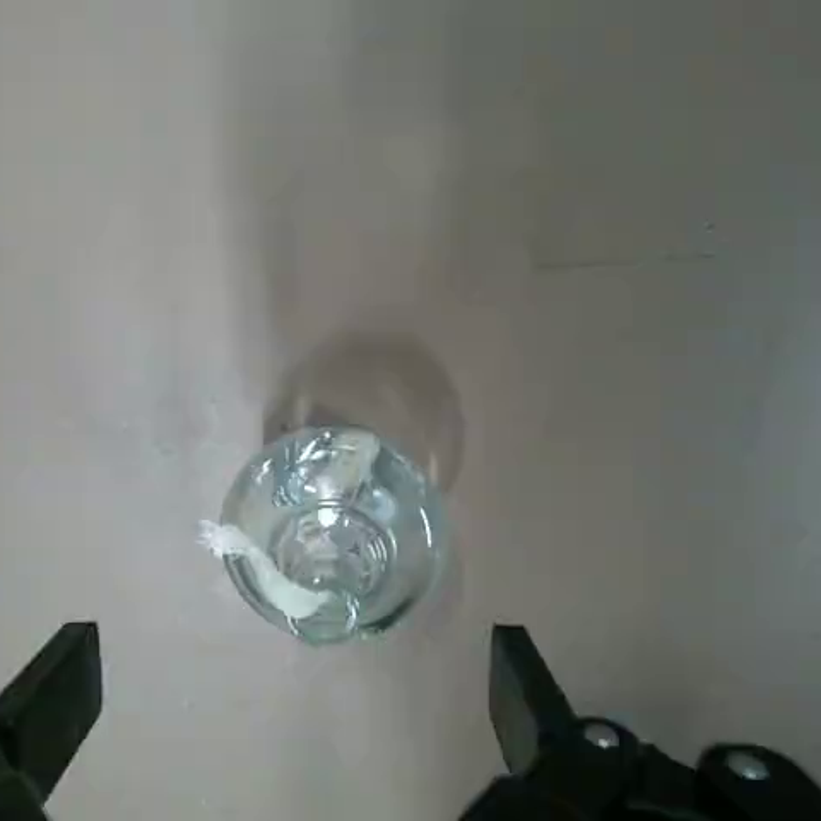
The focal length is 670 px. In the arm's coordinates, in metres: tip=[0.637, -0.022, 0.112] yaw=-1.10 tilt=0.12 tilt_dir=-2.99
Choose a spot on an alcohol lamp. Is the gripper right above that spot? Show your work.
Alcohol lamp: at (332, 539)
Going straight down, the gripper lands at: (312, 567)
Error right in the image ~ 0.005 m
Error up in the image ~ 0.001 m
Image right, in the arm's axes = (cos(yaw), sin(yaw)) = (cos(-1.10), sin(-1.10)) = (0.454, -0.891)
Image up, in the arm's axes = (-sin(yaw), cos(yaw)) = (0.891, 0.454)
Move = error right * image right + error up * image up = 0.005 * (0.454, -0.891) + 0.001 * (0.891, 0.454) = (0.003, -0.004) m
New position = tip + move = (0.637, -0.022) + (0.003, -0.004) = (0.640, -0.026) m
Length of the move = sqrt(0.003**2 + (-0.004)**2) = 0.005 m
Lined up (within 0.02 m)? 0.005 < 0.02, so yes
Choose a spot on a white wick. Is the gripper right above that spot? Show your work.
White wick: at (281, 590)
Going straight down, the gripper lands at: (312, 567)
Error right in the image ~ -0.008 m
Error up in the image ~ -0.004 m
Image right, in the arm's axes = (cos(yaw), sin(yaw)) = (cos(-1.10), sin(-1.10)) = (0.454, -0.891)
Image up, in the arm's axes = (-sin(yaw), cos(yaw)) = (0.891, 0.454)
Move = error right * image right + error up * image up = -0.008 * (0.454, -0.891) + (-0.004) * (0.891, 0.454) = (-0.007, 0.005) m
New position = tip + move = (0.637, -0.022) + (-0.007, 0.005) = (0.630, -0.017) m
Length of the move = sqrt((-0.007)**2 + 0.005**2) = 0.009 m
Lined up (within 0.02 m)? 0.009 < 0.02, so yes
